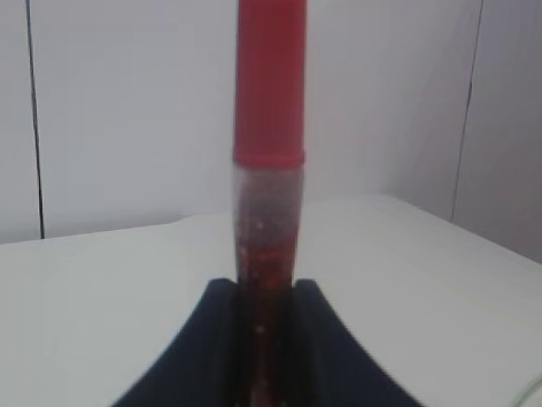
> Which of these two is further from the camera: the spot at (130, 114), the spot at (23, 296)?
spot at (130, 114)
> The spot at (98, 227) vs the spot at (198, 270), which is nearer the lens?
spot at (198, 270)
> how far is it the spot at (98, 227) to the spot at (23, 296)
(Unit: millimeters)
228
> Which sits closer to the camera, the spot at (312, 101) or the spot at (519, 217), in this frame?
spot at (312, 101)
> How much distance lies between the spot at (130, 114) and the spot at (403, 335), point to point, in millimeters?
491
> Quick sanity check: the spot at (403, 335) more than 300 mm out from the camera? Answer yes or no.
Yes
